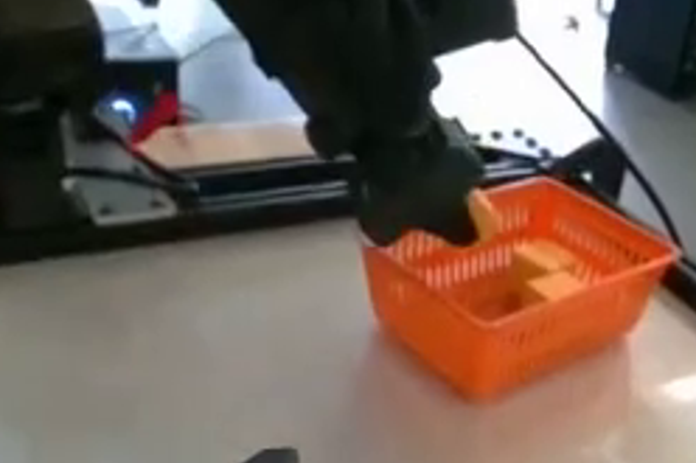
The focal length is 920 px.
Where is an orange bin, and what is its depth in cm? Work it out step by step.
Position in the image: (517, 279)
Edge pixels: (387, 339), (640, 225)
Size in pixels = sqrt((640 - 387)**2 + (339 - 225)**2) = 277 px
Actual size ~ 16.4 cm
Depth = focal length * actual size / size in pixels = 920 * 16.4 / 277 = 54.5 cm
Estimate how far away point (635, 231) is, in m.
0.529
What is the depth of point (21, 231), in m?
0.536
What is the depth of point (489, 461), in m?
0.437
